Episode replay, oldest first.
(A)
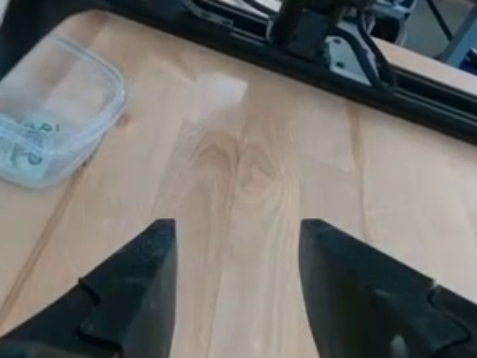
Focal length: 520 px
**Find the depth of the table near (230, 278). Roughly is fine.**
0.29 m

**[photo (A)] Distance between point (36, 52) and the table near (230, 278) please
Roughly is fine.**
0.23 m

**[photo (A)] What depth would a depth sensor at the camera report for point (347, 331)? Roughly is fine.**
0.09 m

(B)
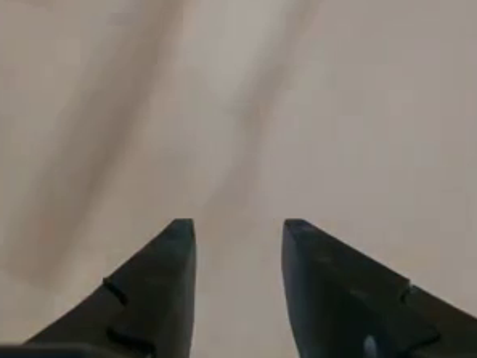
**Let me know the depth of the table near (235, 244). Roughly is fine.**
0.21 m

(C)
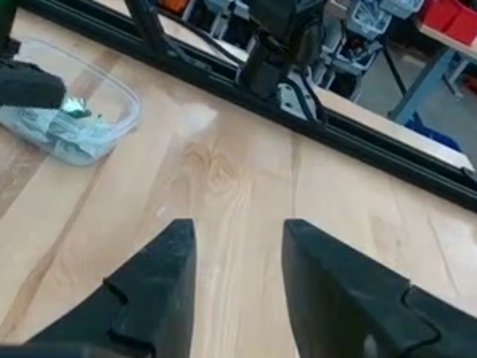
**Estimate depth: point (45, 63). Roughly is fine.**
0.53 m

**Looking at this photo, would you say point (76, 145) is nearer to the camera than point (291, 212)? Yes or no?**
yes

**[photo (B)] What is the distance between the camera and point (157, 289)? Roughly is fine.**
0.07 m

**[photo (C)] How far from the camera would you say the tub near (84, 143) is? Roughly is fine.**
0.43 m

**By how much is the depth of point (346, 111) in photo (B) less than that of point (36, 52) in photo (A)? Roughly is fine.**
0.16 m

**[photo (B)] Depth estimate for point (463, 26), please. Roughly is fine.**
0.22 m

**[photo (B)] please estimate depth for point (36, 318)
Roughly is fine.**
0.20 m

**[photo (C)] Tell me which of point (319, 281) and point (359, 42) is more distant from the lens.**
point (359, 42)

